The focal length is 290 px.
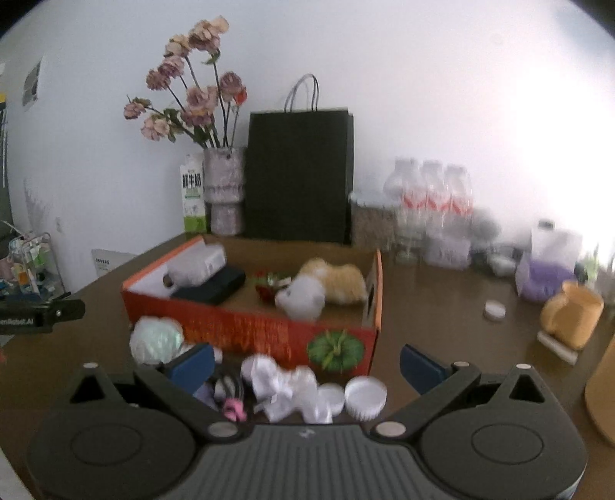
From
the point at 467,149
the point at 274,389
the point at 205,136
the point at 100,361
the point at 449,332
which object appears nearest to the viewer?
the point at 274,389

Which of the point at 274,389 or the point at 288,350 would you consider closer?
the point at 274,389

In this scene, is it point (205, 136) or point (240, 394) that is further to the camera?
point (205, 136)

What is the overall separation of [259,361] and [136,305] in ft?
0.627

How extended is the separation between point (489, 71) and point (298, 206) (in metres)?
0.639

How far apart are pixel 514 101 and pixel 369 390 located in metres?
0.775

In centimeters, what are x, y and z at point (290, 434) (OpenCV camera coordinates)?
(-0.4, 3.3, 5.4)

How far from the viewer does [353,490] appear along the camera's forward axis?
0.038m

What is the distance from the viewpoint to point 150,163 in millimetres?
860

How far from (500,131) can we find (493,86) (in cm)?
12.6

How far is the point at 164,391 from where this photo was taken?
0.067 m

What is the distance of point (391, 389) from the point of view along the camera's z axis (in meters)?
0.286

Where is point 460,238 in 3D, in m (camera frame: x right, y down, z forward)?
(0.353, -0.090, 0.592)

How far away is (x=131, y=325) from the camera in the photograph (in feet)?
1.213

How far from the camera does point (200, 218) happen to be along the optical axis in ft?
2.563

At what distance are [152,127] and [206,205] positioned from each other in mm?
281

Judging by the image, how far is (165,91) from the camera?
72.7 centimetres

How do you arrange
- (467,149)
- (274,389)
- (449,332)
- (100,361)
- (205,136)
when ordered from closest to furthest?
1. (274,389)
2. (100,361)
3. (449,332)
4. (467,149)
5. (205,136)

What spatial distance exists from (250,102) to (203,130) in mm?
158

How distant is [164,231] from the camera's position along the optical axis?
96.0cm

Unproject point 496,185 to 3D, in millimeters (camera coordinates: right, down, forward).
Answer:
(492, -239, 604)

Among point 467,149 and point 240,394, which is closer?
point 240,394

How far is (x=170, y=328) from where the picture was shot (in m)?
0.285
